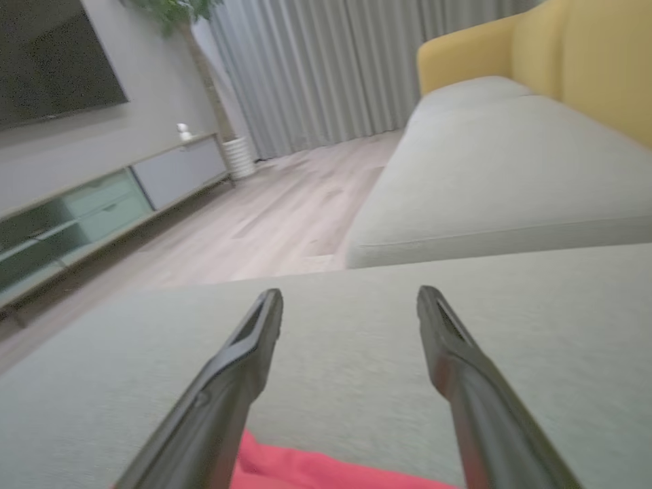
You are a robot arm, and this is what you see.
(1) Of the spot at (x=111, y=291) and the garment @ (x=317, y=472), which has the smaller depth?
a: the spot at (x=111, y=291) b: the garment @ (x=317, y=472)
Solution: b
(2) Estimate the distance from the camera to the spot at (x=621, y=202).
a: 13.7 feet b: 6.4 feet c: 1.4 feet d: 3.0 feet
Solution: c
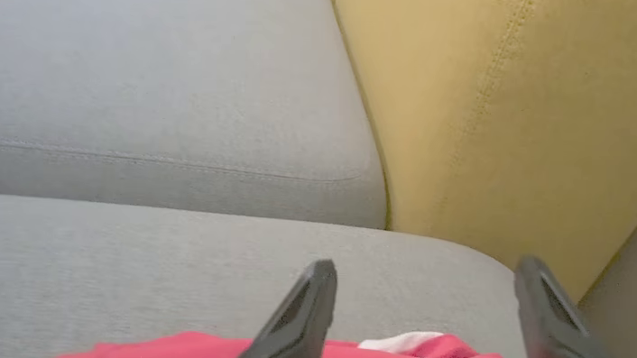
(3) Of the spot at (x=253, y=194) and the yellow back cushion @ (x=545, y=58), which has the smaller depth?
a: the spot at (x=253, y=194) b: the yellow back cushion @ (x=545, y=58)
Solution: b
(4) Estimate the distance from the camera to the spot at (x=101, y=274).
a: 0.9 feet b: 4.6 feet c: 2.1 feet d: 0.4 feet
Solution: a
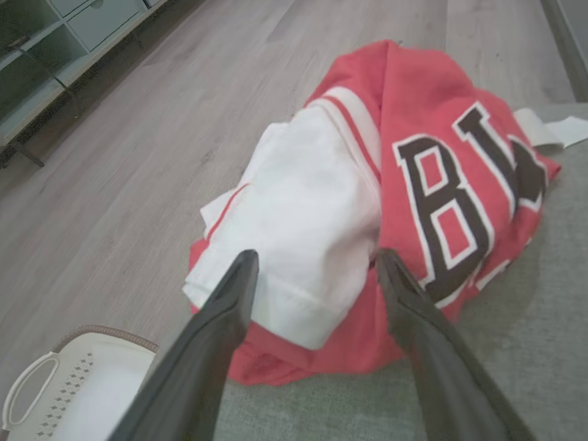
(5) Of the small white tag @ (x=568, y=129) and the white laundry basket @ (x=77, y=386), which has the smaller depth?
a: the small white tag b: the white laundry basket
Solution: a
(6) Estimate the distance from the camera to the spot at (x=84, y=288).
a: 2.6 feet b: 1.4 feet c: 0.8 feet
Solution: a
